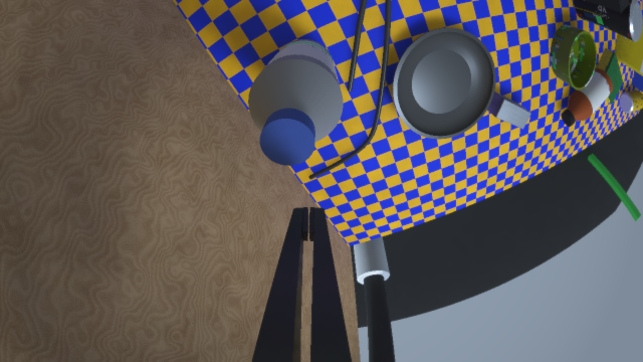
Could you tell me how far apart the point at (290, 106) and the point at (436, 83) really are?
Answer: 22.4 centimetres
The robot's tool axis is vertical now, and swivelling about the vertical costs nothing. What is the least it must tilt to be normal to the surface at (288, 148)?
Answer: 0 degrees
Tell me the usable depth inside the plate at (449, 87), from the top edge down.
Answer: 1.9 centimetres
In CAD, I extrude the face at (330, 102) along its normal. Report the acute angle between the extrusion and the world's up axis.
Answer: 57 degrees
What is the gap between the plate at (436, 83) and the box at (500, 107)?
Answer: 1.2 centimetres
